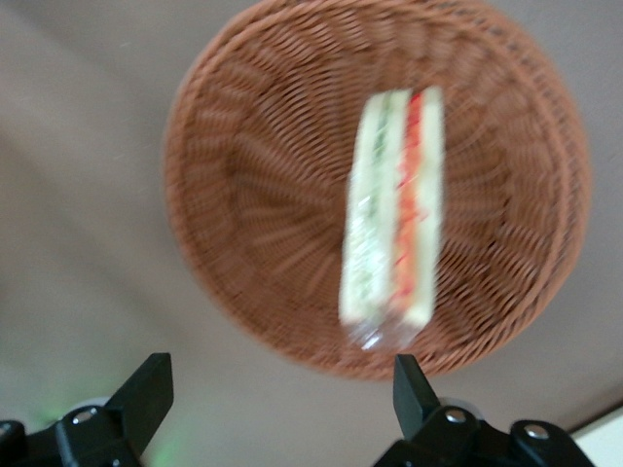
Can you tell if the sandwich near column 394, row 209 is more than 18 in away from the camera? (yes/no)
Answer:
no
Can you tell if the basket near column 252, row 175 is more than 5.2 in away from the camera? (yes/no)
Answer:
yes
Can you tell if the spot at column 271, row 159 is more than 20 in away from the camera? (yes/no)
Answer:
no
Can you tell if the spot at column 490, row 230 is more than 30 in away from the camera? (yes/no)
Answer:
no
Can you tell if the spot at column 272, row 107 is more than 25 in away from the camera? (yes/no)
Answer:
no
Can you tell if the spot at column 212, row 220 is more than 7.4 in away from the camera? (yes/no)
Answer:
yes
